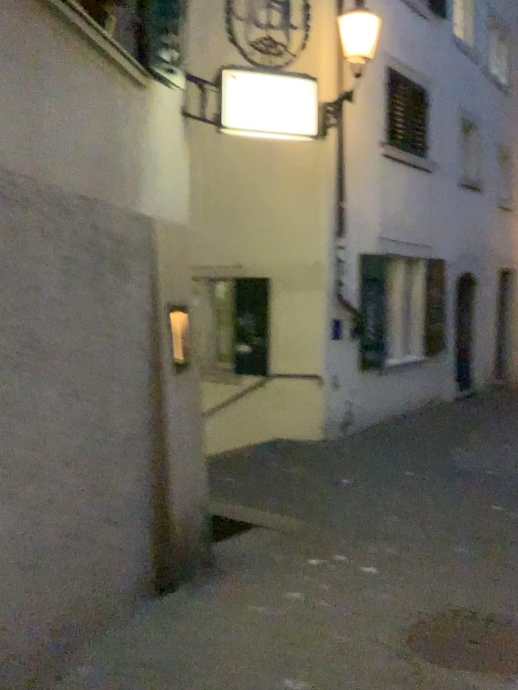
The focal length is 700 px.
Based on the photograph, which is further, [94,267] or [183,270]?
[183,270]

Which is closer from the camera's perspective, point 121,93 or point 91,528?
point 91,528

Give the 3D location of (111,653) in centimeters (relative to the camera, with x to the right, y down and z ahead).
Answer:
(-65, 136, 317)

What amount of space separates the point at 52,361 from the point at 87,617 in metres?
1.20

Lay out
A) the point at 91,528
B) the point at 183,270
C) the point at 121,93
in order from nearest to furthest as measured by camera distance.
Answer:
the point at 91,528
the point at 121,93
the point at 183,270

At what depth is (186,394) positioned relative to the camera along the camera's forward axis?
14.5ft

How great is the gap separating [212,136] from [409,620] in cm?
328

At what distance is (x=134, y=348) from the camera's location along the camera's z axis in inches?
148

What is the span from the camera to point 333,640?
3.50m

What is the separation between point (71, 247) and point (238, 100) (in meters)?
2.31

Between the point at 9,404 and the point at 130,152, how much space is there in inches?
64.3

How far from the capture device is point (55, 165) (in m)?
2.78

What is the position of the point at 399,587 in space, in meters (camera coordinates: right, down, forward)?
(0.88, 1.53, 4.46)

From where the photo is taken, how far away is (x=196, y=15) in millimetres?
4181

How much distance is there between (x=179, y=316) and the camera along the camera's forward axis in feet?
14.4

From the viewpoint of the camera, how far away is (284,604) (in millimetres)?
4034

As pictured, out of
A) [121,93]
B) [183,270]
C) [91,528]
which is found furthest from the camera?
[183,270]

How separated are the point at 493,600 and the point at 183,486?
201cm

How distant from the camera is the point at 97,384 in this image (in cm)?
330

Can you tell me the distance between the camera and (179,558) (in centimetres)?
439

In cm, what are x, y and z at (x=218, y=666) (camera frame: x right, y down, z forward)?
(-17, 140, 312)

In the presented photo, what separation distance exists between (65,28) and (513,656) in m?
3.46
